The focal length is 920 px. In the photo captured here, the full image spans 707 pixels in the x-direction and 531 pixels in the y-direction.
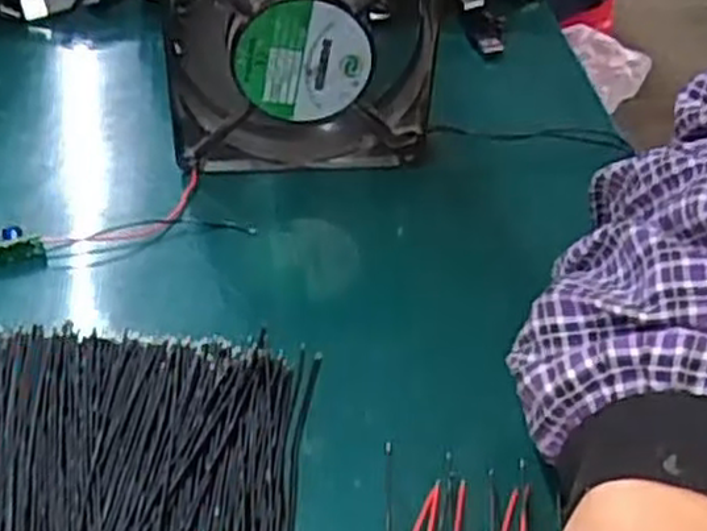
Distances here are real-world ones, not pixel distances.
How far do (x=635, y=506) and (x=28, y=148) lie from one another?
33.7 centimetres

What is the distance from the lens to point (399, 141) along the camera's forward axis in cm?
44.6

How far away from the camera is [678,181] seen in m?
0.339

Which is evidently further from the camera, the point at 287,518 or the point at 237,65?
the point at 237,65

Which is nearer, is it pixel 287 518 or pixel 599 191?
pixel 287 518

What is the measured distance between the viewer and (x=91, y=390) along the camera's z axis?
0.325 meters

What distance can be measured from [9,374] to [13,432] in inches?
1.02

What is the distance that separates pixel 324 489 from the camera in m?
0.321

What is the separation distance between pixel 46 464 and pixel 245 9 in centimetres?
20.5

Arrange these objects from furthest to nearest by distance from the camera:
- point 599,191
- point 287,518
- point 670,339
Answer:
point 599,191 > point 287,518 > point 670,339

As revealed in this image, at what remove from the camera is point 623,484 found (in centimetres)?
25.2

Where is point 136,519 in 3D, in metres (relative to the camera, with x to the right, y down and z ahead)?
(-0.069, 0.081, 0.290)

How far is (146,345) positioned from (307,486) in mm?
81

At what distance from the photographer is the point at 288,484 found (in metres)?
0.320

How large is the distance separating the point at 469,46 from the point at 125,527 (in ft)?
1.150

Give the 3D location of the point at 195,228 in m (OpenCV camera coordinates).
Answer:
(-0.072, -0.017, 0.420)

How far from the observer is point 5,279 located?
389mm

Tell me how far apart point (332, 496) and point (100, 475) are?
79 millimetres

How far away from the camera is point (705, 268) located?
29.4cm

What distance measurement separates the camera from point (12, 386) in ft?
1.049

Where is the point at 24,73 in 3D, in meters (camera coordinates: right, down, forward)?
(-0.177, -0.103, 0.502)

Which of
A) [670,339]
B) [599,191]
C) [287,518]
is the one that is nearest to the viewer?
[670,339]
